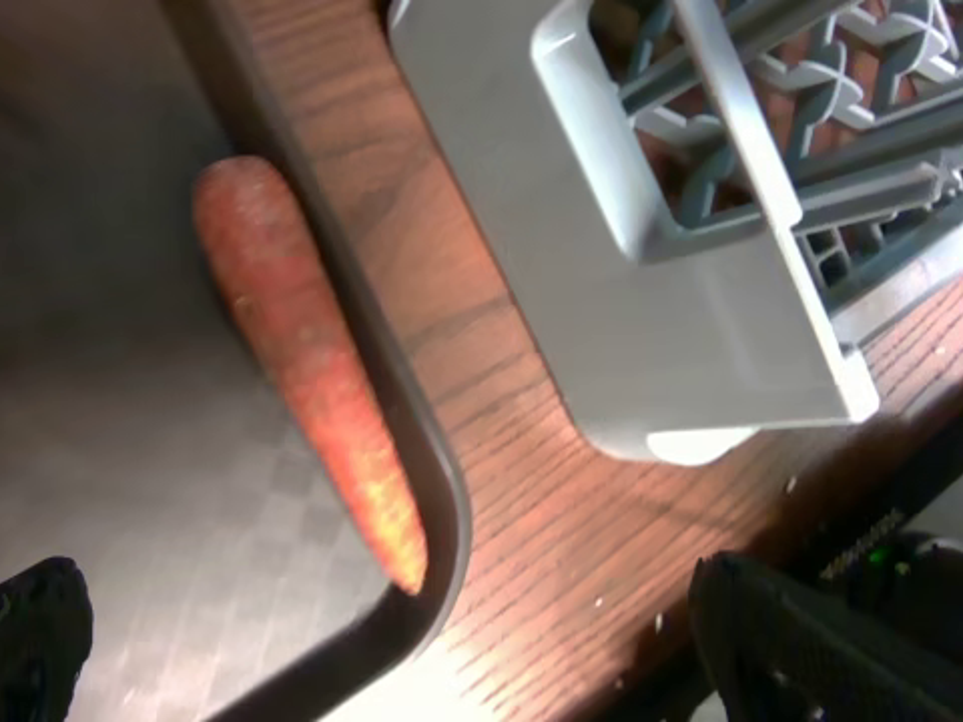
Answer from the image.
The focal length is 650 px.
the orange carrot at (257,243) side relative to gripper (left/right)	left
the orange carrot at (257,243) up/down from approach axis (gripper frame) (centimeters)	up: 2.6
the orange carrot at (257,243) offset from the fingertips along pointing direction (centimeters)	9.2
